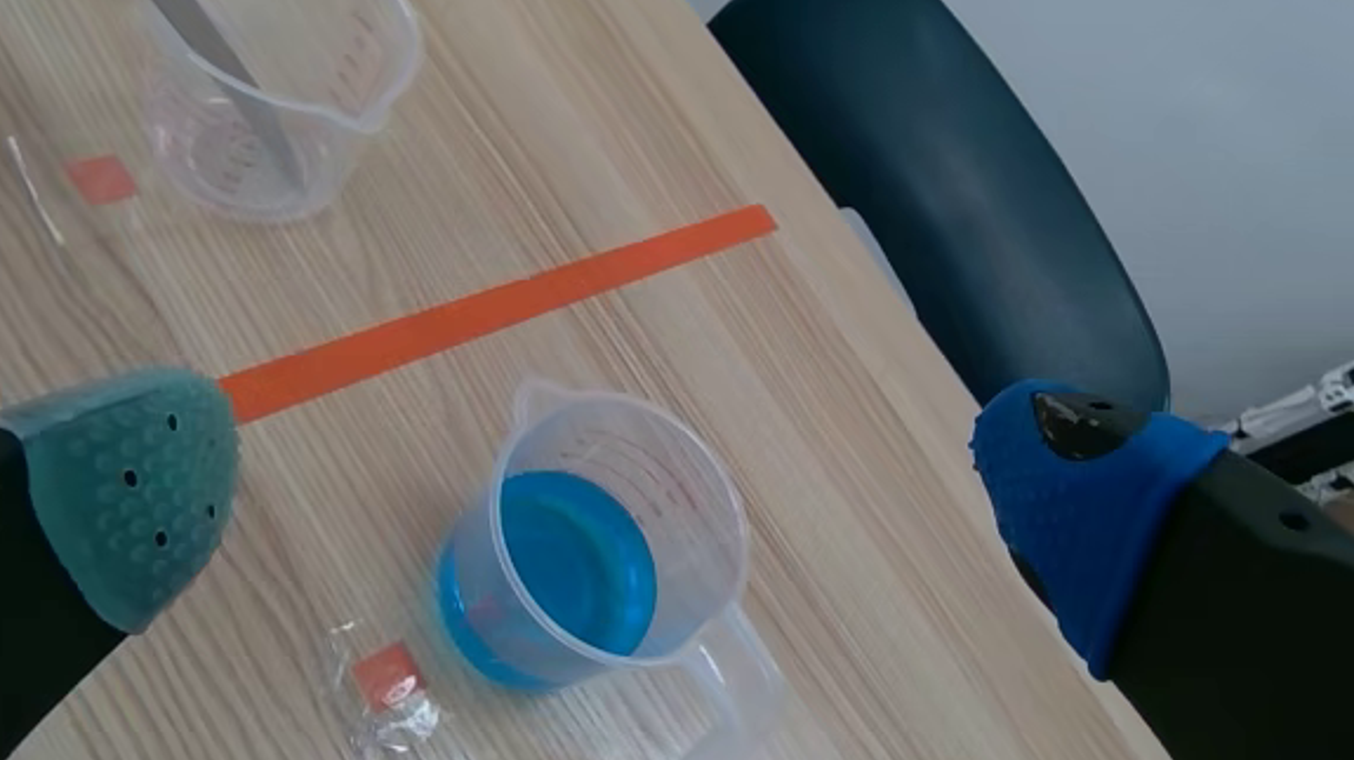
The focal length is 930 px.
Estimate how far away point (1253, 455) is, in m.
1.79
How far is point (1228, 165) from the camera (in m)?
1.29
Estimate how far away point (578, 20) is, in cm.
54.1
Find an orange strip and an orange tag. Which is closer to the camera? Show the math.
Orange strip: pixel (328, 368), depth ≈ 36.1 cm
Orange tag: pixel (385, 676), depth ≈ 32.1 cm
Compare the depths: 32.1 < 36.1
Answer: orange tag
